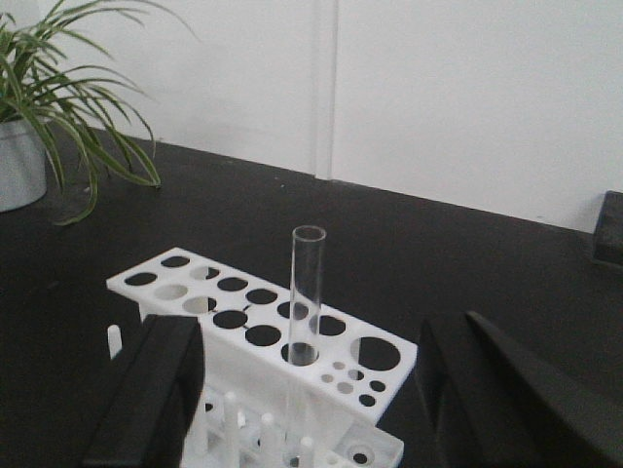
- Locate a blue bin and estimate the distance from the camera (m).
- I'd need a view that shows the blue bin, and this one doesn't.
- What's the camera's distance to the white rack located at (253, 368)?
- Its depth is about 0.317 m.
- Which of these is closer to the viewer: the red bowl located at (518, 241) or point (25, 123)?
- I'd need a view that shows the red bowl, and this one doesn't.
